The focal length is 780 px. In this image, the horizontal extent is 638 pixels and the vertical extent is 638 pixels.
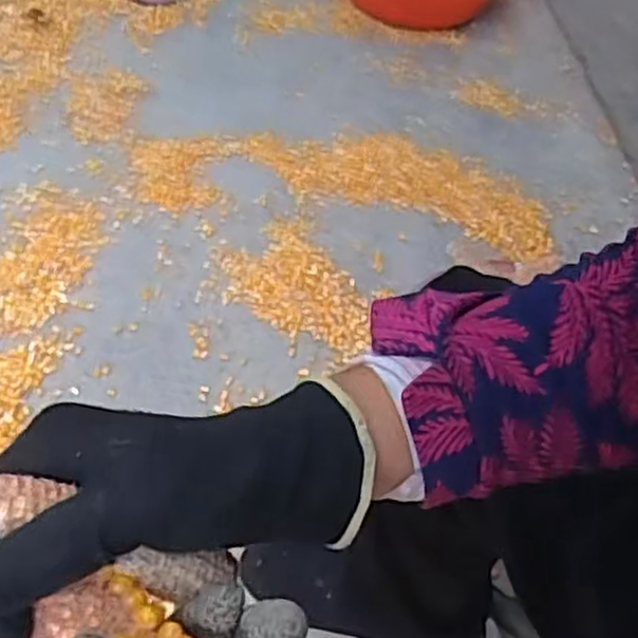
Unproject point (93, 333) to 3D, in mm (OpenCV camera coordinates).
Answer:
(-281, 17, 977)

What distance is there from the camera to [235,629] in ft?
0.884

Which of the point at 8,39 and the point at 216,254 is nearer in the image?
the point at 216,254

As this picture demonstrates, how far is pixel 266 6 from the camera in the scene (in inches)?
61.29

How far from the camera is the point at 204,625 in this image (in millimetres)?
268

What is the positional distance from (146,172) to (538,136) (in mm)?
648

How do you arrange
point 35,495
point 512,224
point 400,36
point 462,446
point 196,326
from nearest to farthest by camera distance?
point 35,495
point 462,446
point 196,326
point 512,224
point 400,36

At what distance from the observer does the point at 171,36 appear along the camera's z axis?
144.5cm

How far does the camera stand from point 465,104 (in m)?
1.340

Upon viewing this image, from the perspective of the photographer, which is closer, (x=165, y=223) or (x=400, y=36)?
(x=165, y=223)

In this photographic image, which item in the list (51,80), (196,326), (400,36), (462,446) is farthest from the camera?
(400,36)

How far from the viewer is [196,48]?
1.434 m

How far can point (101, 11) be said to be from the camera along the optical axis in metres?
1.516

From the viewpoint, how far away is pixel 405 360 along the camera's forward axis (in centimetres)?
31.8

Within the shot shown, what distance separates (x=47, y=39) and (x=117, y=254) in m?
0.612

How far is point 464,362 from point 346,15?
135.8 cm

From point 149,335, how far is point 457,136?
621 mm

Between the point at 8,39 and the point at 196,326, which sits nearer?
the point at 196,326

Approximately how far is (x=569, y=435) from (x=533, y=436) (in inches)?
0.75

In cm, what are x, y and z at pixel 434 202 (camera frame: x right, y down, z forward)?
(17.2, -17.3, 113.6)

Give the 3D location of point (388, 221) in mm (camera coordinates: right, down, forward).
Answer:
(101, -142, 1116)

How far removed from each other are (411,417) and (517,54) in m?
1.342

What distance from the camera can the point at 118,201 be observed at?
1135 millimetres
